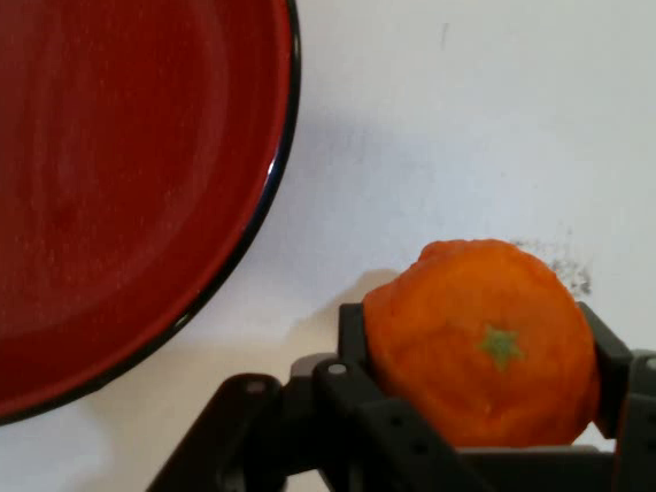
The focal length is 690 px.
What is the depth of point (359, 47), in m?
0.28
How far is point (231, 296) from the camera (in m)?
0.26
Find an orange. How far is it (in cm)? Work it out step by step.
Position in the image: (481, 339)
Opposite edges: (371, 350), (592, 337)
Size in the image = √((592 − 371)² + (350 − 337)²) = 221 px
True size ≈ 4.8 cm
Depth = focal length × true size ÷ size in the image = 690 × 4.8 ÷ 221 = 15.0 cm
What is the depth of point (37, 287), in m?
0.26
